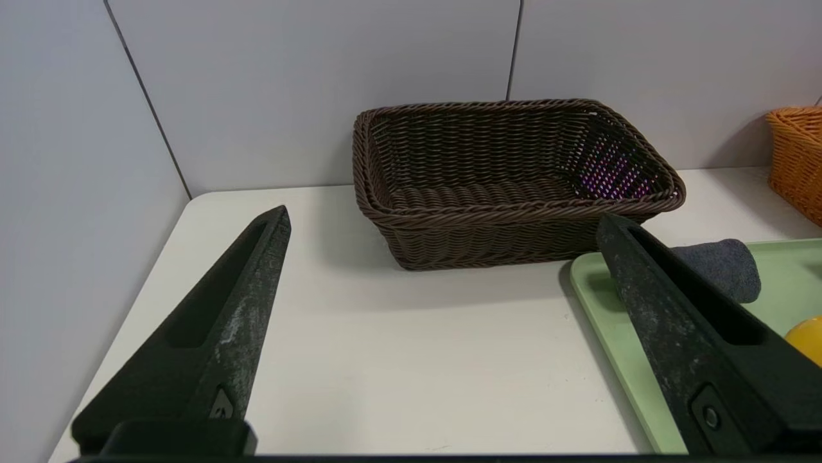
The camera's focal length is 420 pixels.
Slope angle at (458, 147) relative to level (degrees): 81
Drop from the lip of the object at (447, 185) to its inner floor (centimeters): 9.1
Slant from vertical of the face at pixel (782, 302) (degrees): 90
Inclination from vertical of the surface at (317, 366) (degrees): 90
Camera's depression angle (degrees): 41
